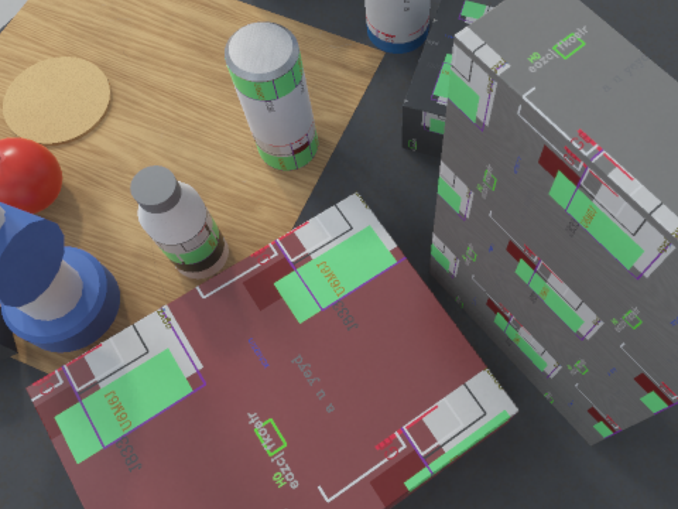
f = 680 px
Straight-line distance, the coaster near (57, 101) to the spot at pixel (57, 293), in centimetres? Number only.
22.3
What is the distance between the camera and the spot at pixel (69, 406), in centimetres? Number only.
48.9
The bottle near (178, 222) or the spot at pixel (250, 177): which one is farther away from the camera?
spot at pixel (250, 177)
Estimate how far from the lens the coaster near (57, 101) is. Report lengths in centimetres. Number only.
65.1
